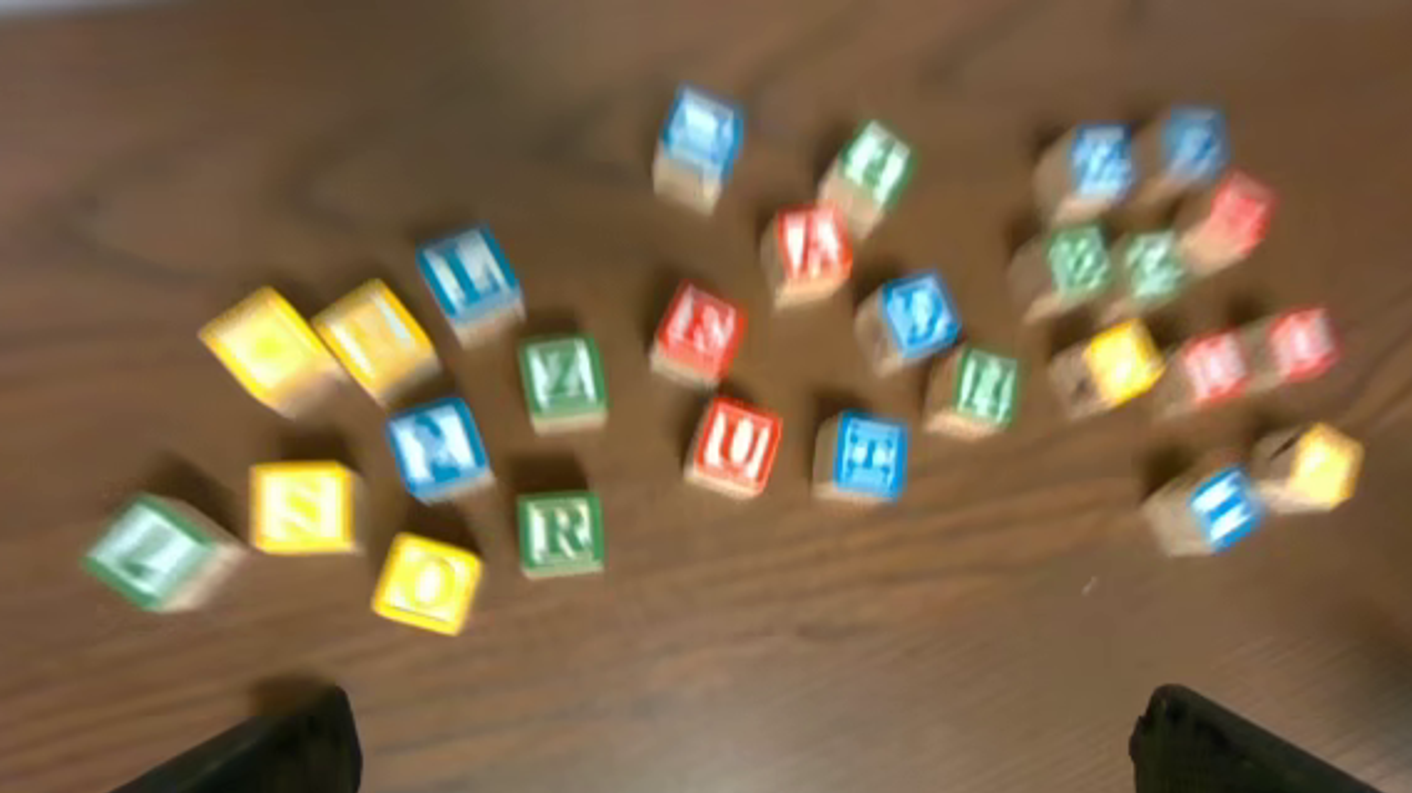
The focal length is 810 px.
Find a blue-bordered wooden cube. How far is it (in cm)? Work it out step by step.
Pixel: (438, 446)
Opposite edges: (424, 405), (454, 495)
Size in pixels = sqrt((454 - 424)^2 + (495 - 405)^2) = 95 px
Real size: about 3.6 cm
Depth = focal length * real size / size in pixels = 810 * 3.6 / 95 = 30.7 cm
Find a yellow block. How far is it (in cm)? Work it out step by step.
Pixel: (371, 334)
Opposite edges: (345, 299), (409, 381)
Size in pixels = sqrt((409 - 345)^2 + (381 - 299)^2) = 104 px
Real size: about 3.8 cm
Depth = focal length * real size / size in pixels = 810 * 3.8 / 104 = 29.6 cm
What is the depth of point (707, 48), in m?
0.386
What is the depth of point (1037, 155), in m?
0.421
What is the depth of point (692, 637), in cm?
34.3
